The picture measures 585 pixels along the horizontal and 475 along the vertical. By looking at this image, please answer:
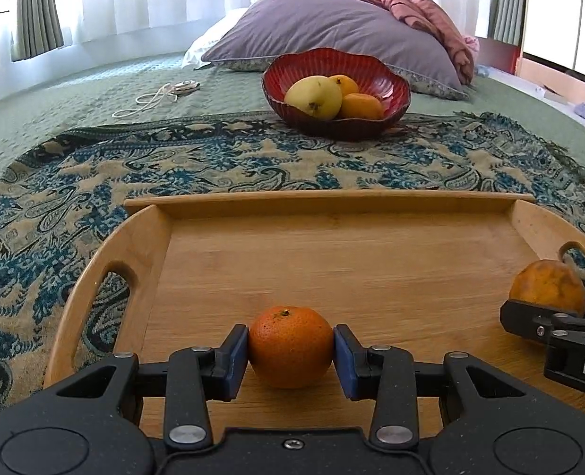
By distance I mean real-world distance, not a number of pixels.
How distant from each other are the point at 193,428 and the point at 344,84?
1.704 feet

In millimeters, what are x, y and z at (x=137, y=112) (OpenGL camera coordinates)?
(-287, 234, -581)

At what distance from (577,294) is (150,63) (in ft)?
4.547

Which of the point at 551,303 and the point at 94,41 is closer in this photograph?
the point at 551,303

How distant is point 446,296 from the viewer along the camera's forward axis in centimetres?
21.2

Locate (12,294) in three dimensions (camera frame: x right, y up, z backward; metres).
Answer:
(-0.215, -0.042, -0.205)

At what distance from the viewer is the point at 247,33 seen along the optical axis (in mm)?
821

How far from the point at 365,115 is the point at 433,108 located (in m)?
0.263

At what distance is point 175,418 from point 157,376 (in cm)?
3.0

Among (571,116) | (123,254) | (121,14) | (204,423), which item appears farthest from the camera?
(121,14)

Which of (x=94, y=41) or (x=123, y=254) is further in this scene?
(x=94, y=41)

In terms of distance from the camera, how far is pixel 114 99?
2.306 ft

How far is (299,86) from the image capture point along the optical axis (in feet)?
1.452

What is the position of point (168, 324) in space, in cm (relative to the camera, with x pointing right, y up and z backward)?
(-7.1, -5.0, -19.1)

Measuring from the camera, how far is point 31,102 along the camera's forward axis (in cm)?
86.4

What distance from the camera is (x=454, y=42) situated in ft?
2.664

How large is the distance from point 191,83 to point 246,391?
0.691 metres

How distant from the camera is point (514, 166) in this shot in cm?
41.2

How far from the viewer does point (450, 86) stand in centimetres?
72.5

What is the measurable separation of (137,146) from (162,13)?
125.1 cm

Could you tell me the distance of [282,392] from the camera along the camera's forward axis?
0.527 ft

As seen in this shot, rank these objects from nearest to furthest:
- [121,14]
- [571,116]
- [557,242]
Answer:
1. [557,242]
2. [571,116]
3. [121,14]

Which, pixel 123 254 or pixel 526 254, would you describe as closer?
pixel 123 254
